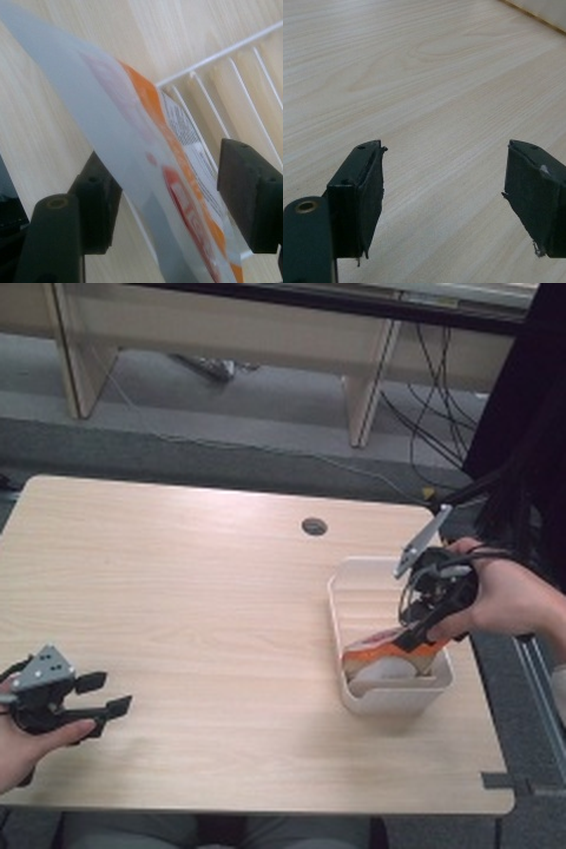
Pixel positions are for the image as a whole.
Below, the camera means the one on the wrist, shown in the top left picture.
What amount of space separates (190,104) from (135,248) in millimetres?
164

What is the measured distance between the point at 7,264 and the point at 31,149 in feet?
0.768

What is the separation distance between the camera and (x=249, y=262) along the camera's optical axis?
0.270m

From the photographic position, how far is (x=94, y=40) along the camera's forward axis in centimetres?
27.0

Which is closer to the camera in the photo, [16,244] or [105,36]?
[16,244]

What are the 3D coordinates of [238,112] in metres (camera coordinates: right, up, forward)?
(0.098, 0.029, 0.256)

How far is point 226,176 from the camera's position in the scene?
0.314 feet

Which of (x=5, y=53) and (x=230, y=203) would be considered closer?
(x=230, y=203)

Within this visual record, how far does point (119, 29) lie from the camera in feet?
0.876

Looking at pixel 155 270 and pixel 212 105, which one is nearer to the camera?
pixel 212 105

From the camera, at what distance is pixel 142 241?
27.6 centimetres

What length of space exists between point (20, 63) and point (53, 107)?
0.060m

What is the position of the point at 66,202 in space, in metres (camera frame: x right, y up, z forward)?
(-0.020, -0.016, 0.069)

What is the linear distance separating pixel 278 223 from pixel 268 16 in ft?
0.830

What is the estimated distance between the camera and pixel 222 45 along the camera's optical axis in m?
0.261

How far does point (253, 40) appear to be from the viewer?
25.8 cm

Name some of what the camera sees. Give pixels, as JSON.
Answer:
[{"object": "packet", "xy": [158, 171]}]

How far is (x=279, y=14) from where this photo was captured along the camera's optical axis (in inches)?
10.03
